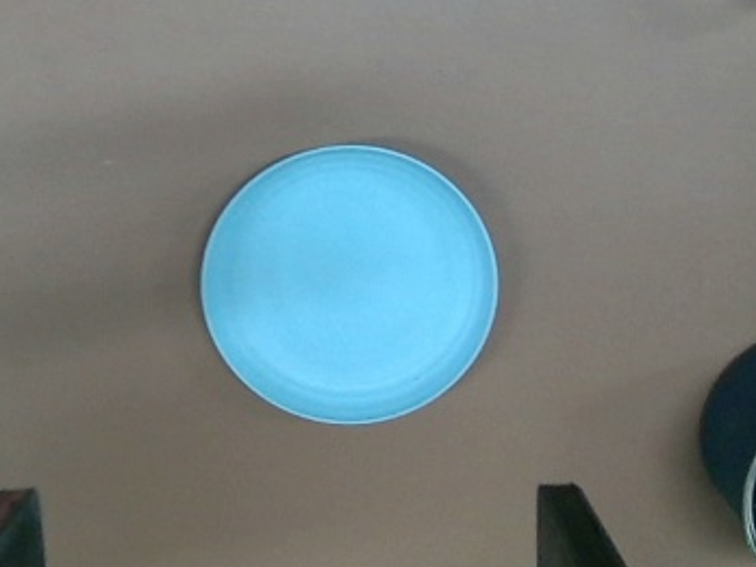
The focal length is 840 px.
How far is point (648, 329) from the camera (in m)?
0.601
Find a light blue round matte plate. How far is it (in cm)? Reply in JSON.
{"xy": [350, 263], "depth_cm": 58.9}
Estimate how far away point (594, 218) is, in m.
0.582
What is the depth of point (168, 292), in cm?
59.5
